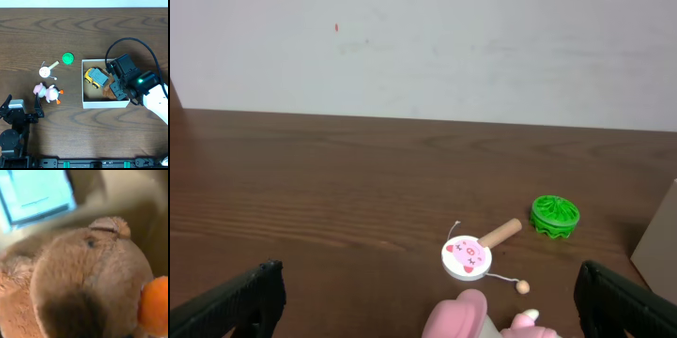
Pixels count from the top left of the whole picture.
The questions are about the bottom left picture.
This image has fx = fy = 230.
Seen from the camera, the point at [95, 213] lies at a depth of 210mm.
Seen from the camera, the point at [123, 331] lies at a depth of 83mm.
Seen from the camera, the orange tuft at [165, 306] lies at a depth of 86mm.
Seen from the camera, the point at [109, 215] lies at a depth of 211mm.
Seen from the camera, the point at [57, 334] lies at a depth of 83mm.
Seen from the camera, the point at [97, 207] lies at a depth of 210mm.
